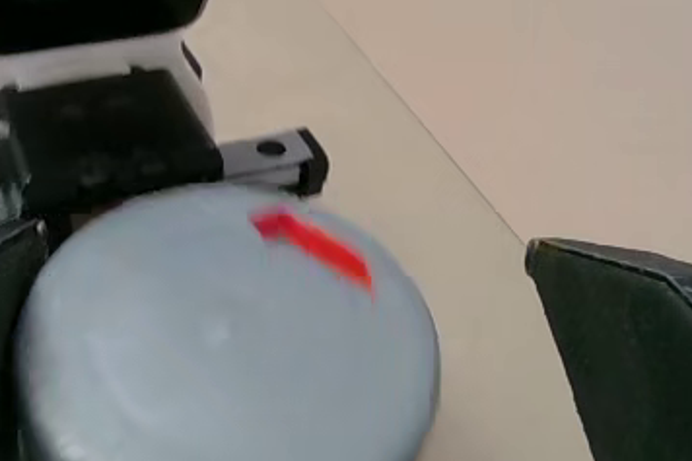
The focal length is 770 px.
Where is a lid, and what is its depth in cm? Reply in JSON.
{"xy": [226, 366], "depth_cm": 8.3}
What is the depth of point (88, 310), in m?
0.087
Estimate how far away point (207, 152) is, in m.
0.135
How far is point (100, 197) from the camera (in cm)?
12.4
